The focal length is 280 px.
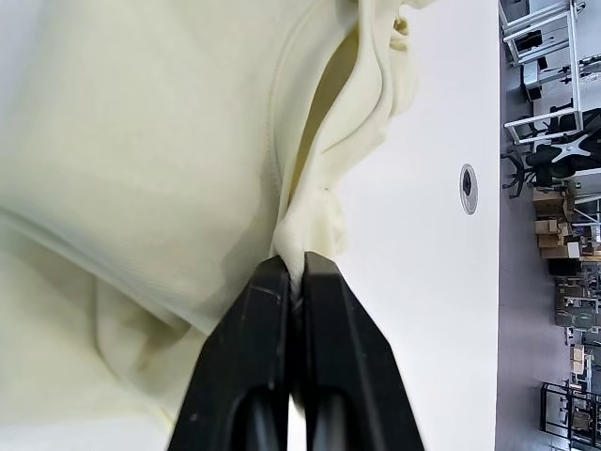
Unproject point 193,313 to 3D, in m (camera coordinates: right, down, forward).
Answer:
(-0.033, 0.022, 0.088)

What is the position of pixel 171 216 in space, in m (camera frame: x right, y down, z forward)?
(-0.038, -0.007, 0.083)

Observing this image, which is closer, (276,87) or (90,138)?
(90,138)

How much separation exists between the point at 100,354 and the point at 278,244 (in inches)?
2.57

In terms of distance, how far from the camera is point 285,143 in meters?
0.106

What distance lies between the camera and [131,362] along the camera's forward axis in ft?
0.291

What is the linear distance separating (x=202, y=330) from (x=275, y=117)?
81 millimetres

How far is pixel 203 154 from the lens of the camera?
0.301 ft

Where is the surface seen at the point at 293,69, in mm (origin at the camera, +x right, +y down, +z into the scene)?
(-3, -69, 114)

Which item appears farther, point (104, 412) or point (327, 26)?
point (327, 26)

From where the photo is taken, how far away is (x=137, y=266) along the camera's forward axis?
0.266 feet

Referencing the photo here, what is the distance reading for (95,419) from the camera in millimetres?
90

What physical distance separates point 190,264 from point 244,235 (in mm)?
20

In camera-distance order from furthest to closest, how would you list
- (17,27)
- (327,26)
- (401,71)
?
1. (401,71)
2. (327,26)
3. (17,27)

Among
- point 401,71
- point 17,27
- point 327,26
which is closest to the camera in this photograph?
point 17,27

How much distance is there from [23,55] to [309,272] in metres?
0.103

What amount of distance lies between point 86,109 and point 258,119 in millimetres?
53

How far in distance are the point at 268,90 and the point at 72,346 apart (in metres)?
0.109

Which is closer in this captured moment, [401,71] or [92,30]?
[92,30]

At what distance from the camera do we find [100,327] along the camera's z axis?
0.281 ft

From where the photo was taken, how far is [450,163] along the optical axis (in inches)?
11.87

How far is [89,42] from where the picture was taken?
86mm

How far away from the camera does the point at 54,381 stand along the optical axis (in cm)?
8.5
